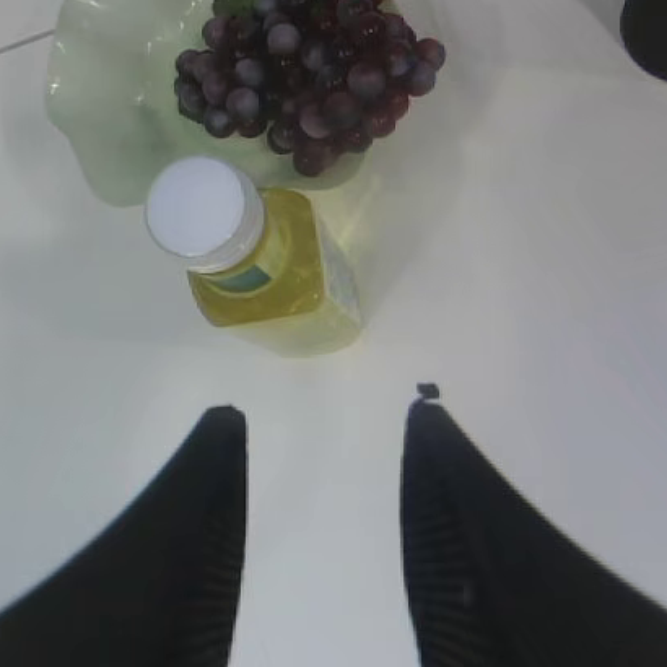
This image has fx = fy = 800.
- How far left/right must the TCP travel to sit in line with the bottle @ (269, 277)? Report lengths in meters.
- left: 0.021 m
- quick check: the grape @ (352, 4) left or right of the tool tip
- right
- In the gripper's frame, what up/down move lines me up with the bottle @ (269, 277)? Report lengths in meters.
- down: 0.052 m
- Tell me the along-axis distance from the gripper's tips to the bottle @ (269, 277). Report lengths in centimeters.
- ~20.4 cm
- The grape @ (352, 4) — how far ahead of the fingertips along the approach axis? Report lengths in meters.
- ~0.335 m
